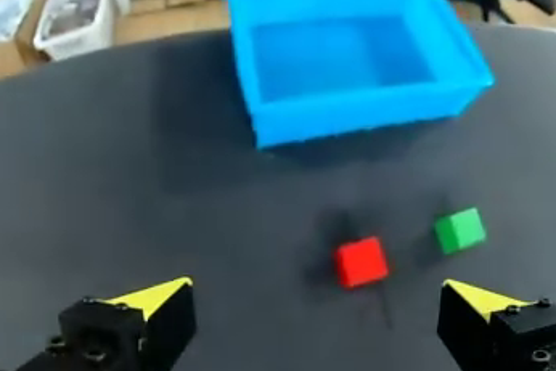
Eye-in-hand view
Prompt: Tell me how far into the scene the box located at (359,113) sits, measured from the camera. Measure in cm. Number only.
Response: 28.8

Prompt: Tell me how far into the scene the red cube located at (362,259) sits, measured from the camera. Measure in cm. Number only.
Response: 24.5

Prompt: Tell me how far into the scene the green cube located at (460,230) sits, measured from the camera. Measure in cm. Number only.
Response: 26.7

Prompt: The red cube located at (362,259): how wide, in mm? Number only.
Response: 38

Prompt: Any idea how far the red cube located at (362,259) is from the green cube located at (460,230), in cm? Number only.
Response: 9.2

